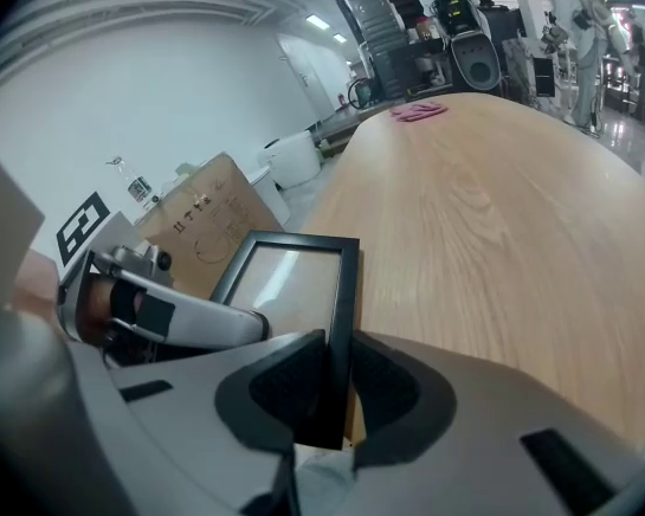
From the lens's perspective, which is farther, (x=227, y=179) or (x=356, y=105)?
(x=356, y=105)

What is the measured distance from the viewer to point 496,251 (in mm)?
95

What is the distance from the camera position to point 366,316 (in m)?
0.120

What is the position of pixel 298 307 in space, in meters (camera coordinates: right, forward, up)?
(-0.018, 0.132, -0.037)

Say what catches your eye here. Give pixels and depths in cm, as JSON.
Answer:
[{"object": "light wooden table", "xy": [494, 206], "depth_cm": 11.4}]

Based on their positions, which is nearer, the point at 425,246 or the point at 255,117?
the point at 425,246

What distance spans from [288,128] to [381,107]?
4.336ft

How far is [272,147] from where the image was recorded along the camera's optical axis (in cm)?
157.6

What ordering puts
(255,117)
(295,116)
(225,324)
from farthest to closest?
1. (295,116)
2. (255,117)
3. (225,324)

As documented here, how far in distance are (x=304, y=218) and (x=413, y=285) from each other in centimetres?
121.4

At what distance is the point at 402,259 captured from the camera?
0.134 metres

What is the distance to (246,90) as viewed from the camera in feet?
5.073

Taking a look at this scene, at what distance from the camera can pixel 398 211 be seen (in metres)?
0.172

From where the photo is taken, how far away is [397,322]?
0.351ft

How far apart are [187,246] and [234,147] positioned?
4.806 feet

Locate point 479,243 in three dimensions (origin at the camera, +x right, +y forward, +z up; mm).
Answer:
(118, 106, 10)

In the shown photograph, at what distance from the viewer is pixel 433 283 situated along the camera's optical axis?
109 mm

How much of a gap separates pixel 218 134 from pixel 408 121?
5.793ft
